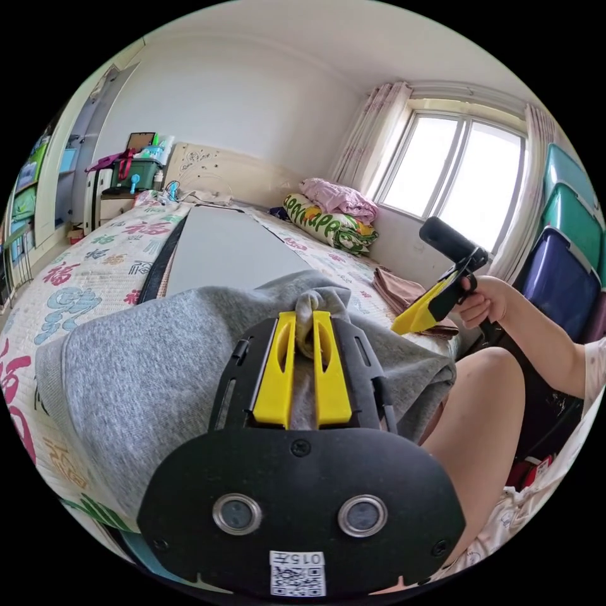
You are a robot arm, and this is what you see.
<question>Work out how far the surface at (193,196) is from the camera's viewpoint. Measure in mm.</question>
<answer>1356</answer>
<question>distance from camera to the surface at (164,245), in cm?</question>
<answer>45.2</answer>
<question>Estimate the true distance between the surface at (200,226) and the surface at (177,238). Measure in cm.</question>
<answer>20.8</answer>
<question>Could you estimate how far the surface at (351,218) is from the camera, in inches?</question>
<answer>58.4</answer>
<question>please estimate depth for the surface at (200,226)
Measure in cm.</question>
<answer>68.8</answer>
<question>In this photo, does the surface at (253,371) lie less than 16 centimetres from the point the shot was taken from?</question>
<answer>yes</answer>
